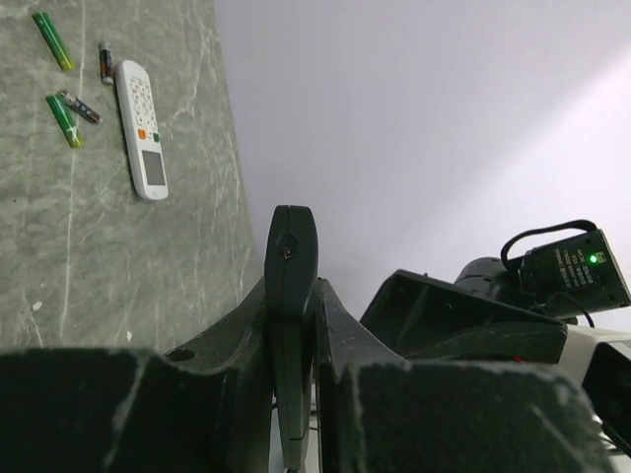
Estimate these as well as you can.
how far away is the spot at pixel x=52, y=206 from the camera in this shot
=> 11.8 in, roughly.
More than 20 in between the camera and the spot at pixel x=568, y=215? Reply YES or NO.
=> YES
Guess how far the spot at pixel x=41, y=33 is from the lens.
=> 12.2 in from the camera.
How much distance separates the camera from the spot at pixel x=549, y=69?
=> 27.5 in.
